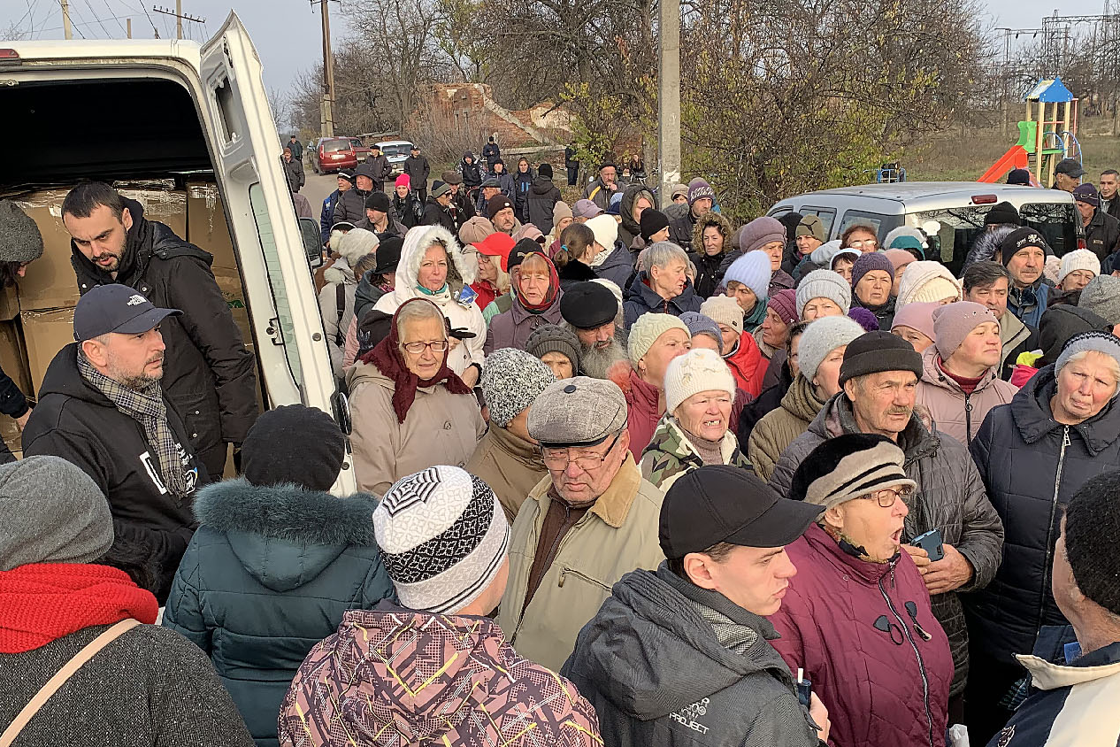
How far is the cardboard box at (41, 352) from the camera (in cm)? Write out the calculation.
Edges: (31, 311), (37, 395)
Physical size ~ 41.2 cm
Size in pixels = sqrt((37 - 31)**2 + (395 - 311)**2) = 84 px
Focal length ~ 1120 px
Distance from the camera = focal length * physical size / size in pixels = 1120 * 41.2 / 84 = 549.3 cm
